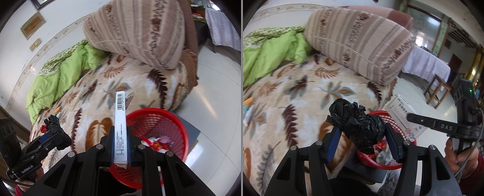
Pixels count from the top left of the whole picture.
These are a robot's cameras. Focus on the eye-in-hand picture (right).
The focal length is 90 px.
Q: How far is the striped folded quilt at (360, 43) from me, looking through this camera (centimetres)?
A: 39.4 centimetres
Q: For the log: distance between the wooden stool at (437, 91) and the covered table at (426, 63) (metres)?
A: 0.582 metres
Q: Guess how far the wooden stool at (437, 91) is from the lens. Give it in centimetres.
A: 117.1 centimetres
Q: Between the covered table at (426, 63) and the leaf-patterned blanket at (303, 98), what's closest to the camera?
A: the leaf-patterned blanket
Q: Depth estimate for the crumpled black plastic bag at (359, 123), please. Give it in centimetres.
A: 10.3 centimetres
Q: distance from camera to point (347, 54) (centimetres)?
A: 47.0 centimetres
